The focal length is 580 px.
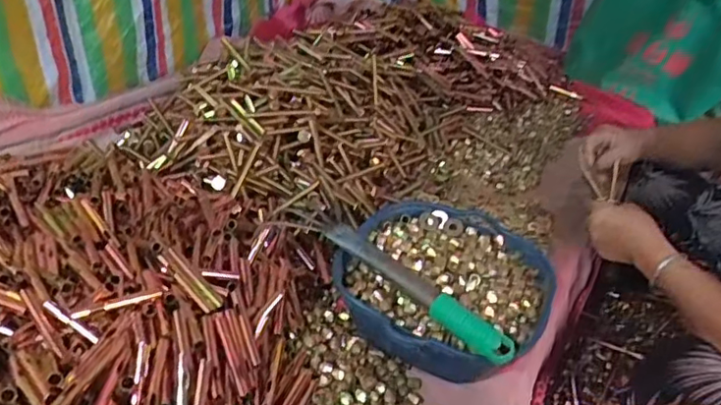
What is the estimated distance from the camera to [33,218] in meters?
0.682

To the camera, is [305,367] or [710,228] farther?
[710,228]

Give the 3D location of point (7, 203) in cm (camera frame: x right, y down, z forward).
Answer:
(-41.7, 0.2, 68.7)

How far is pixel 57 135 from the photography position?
990 mm

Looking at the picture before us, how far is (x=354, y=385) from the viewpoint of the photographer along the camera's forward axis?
574 mm

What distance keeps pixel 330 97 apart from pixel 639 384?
563 mm

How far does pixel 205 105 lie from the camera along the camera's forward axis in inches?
32.33

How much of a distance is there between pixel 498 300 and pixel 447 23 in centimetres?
83.2

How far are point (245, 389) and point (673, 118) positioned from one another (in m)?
1.191

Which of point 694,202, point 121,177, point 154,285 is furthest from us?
point 694,202

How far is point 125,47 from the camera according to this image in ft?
3.869

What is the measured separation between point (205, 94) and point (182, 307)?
0.378 meters

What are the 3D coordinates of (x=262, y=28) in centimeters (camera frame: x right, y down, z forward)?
(-25.9, -46.0, 154.4)

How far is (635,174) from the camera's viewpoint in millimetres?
1095

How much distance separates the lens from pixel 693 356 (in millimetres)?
661

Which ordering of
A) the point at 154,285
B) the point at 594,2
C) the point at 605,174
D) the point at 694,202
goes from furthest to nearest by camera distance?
1. the point at 594,2
2. the point at 694,202
3. the point at 605,174
4. the point at 154,285

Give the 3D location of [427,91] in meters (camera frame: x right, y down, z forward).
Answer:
(0.128, -0.210, 1.107)

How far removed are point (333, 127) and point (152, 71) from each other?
58.7 centimetres

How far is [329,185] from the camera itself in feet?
2.642

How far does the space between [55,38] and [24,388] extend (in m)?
0.778

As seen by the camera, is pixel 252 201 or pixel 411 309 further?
pixel 252 201

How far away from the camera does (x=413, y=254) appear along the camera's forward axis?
66.4cm

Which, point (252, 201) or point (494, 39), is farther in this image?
point (494, 39)
